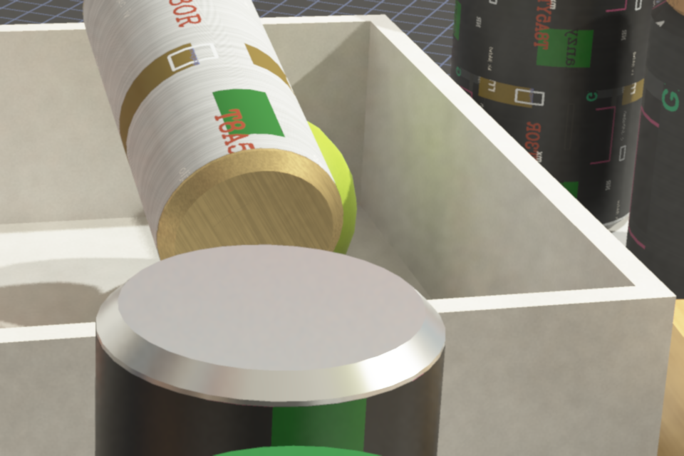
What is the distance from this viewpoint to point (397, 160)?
71.2 centimetres

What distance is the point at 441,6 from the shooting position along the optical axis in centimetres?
104.1

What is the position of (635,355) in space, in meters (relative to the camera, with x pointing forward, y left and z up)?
(0.516, -0.075, -0.033)

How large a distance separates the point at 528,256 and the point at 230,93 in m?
0.101

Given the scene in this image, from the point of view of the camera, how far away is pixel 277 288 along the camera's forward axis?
386 mm

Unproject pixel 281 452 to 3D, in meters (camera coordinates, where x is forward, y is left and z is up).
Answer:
(0.307, 0.009, -0.034)

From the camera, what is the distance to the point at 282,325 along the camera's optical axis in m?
0.371

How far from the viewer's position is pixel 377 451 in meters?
0.362

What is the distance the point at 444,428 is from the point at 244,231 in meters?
0.086

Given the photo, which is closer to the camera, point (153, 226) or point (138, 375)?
point (138, 375)

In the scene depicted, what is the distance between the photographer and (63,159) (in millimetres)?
723

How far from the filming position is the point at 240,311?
0.376m

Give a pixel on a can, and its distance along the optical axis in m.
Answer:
(211, 127), 0.555 m

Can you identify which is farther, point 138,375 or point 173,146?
point 173,146

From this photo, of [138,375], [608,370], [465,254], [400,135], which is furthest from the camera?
[400,135]

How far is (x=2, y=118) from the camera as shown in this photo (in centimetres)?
71.1

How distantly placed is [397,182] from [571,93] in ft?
0.233

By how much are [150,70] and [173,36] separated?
0.044 feet
